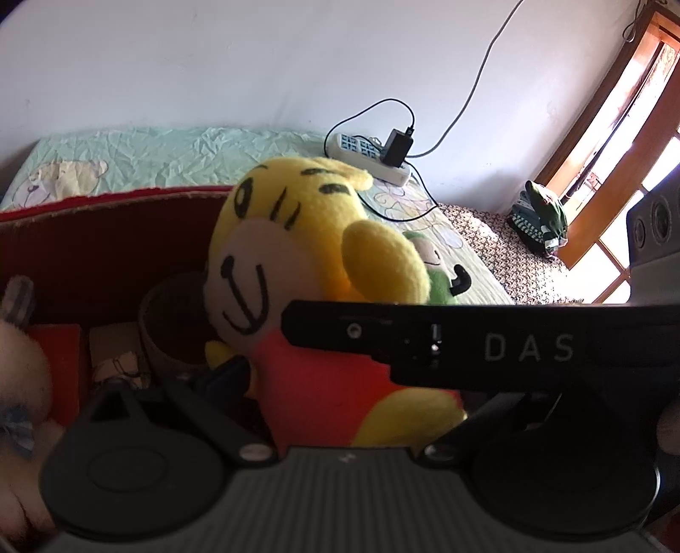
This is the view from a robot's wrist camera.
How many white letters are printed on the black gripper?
There are three white letters on the gripper.
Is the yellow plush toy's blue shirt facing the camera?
The yellow plush toy's shirt is not blue; it is a pinkish red.
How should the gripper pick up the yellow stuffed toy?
Grip its soft body gently but firmly.
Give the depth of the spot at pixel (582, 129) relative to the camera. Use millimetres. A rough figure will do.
984 mm.
